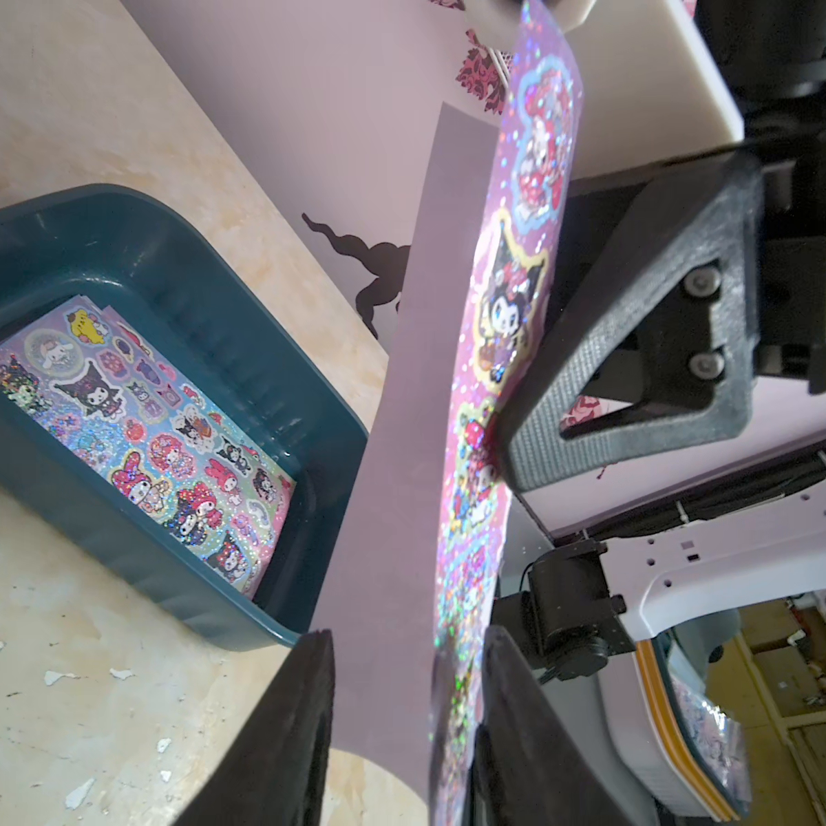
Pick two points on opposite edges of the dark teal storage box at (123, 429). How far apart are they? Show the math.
Real size ≈ 16.7 cm
Edge pixels: (52, 523), (240, 279)
Size in pixels = √((240 - 52)² + (523 - 279)²) = 308 px
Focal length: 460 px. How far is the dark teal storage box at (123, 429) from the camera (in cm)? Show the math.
Depth = focal length × real size / size in pixels = 460 × 16.7 / 308 = 24.9 cm
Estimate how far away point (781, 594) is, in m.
0.333
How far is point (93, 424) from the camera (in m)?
0.240
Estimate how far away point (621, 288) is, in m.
0.101
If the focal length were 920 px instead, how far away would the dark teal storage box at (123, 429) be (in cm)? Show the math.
Depth = focal length × real size / size in pixels = 920 × 16.7 / 308 = 49.9 cm
